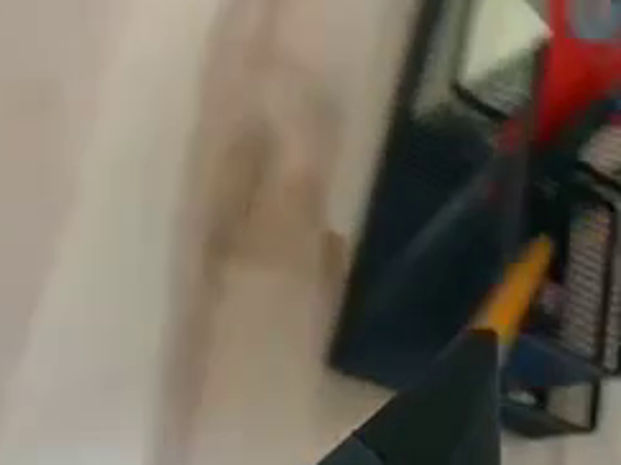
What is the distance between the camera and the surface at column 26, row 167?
11.1 inches
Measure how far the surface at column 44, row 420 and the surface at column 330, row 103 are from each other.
6.2 inches
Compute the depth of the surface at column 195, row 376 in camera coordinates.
11.3 inches
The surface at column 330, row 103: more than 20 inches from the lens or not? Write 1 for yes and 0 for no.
0
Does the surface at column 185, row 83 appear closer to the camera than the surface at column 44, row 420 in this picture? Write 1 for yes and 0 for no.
0
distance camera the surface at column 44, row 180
11.1 inches
